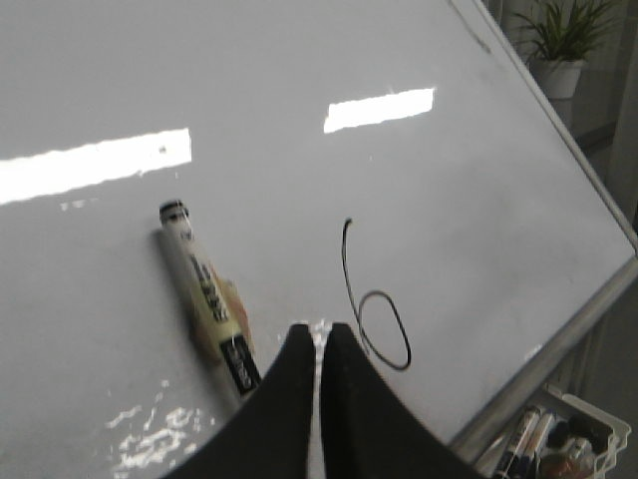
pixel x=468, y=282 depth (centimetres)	39.7
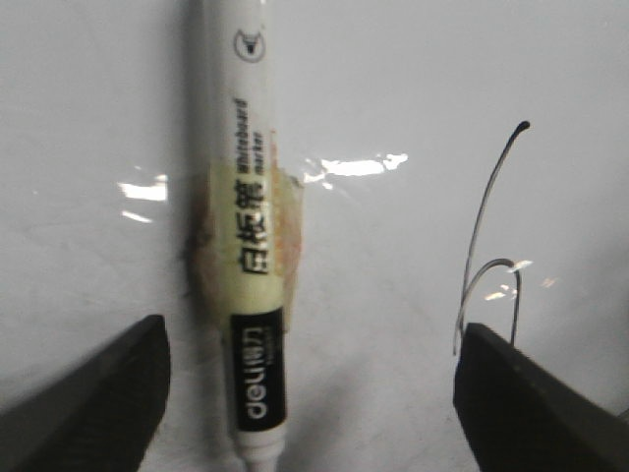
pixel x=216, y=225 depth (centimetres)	11.0
